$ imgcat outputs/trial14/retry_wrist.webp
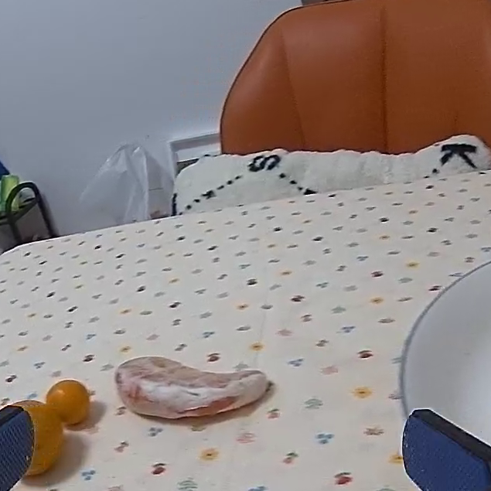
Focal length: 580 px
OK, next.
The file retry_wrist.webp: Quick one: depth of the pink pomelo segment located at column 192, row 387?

Close to 11.3 inches.

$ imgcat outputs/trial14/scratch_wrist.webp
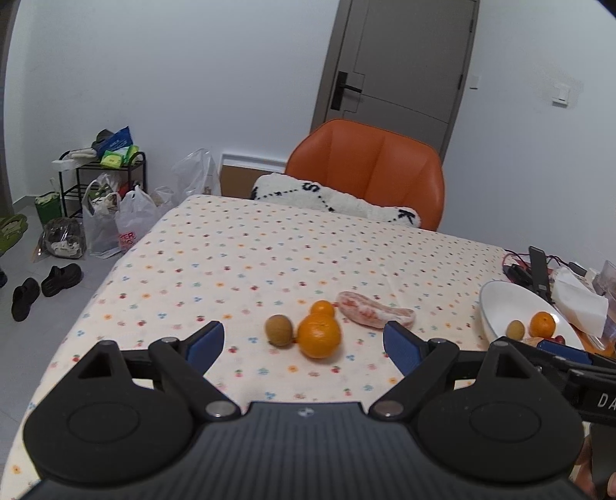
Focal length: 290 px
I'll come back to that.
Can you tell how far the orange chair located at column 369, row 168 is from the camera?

I'd estimate 33.2 inches.

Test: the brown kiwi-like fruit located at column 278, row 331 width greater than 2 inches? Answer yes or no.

no

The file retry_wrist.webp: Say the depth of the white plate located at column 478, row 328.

10.2 inches from the camera.

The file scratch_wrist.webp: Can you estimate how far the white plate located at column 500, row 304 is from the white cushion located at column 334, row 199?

approx 20.9 inches

